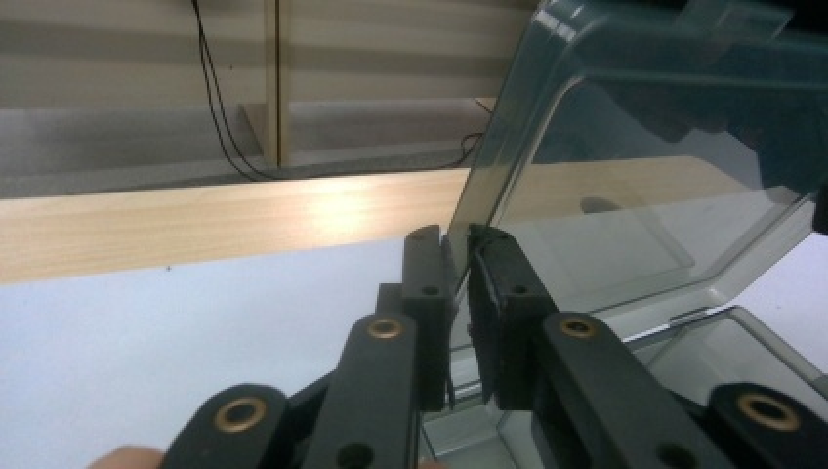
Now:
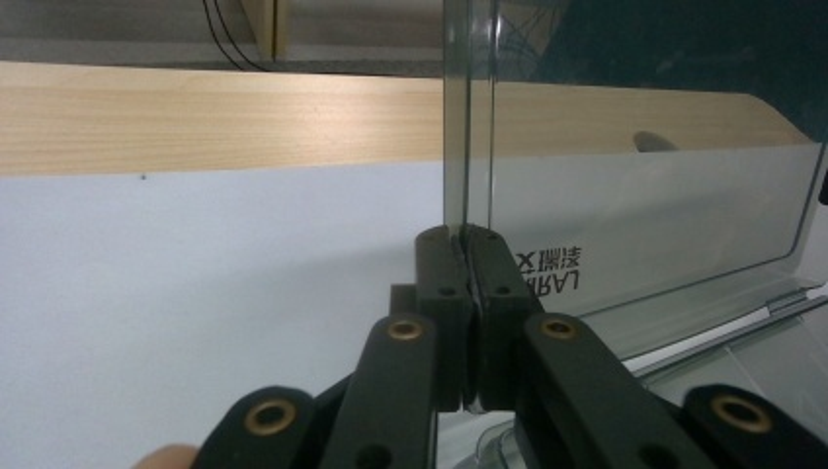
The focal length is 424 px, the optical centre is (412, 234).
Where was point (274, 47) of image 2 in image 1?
[279, 156]
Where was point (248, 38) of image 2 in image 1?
[256, 151]
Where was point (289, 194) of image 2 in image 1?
[290, 273]
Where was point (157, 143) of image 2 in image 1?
[184, 245]
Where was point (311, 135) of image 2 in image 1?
[308, 227]
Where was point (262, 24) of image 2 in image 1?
[268, 138]
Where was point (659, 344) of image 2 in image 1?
hidden
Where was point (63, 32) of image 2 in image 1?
[94, 164]
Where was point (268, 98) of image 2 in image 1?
[272, 201]
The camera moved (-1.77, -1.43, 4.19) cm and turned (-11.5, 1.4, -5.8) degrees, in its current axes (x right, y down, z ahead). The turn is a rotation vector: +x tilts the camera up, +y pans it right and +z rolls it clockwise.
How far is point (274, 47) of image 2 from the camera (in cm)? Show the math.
Match in image 1: (279, 156)
Lens distortion: small
With the camera's turn undone = (279, 156) rotated by (11.5, -1.4, 5.8) degrees = (272, 47)
Parallax in x = 272 - 274 = -2 px, too small to triangulate
Estimated depth ≈ 133.1 cm
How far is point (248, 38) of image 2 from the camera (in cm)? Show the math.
Match in image 1: (256, 151)
Lens distortion: small
With the camera's turn undone = (256, 151) rotated by (11.5, -1.4, 5.8) degrees = (248, 39)
Parallax in y = 39 - 38 = 1 px, too small to triangulate
Estimated depth ≈ 134.8 cm
